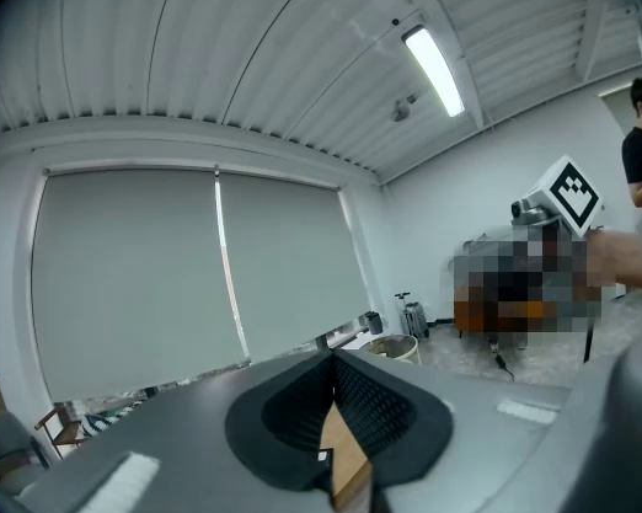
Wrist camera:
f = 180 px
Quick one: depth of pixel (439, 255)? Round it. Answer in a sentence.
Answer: I'd estimate 2.7m.
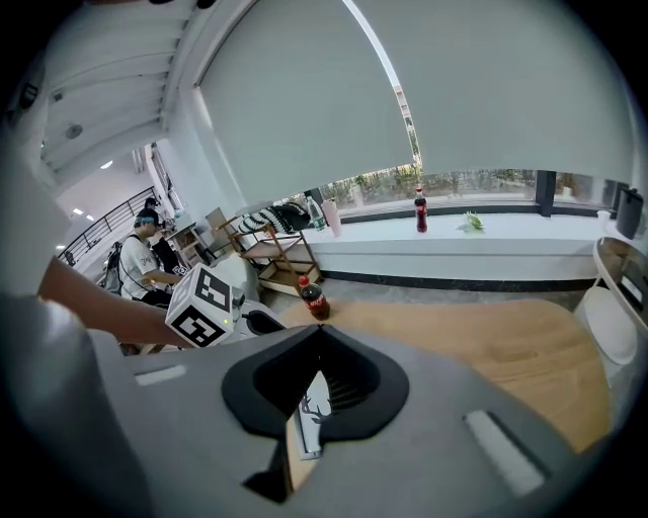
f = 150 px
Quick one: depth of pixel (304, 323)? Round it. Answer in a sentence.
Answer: I'd estimate 0.5m.
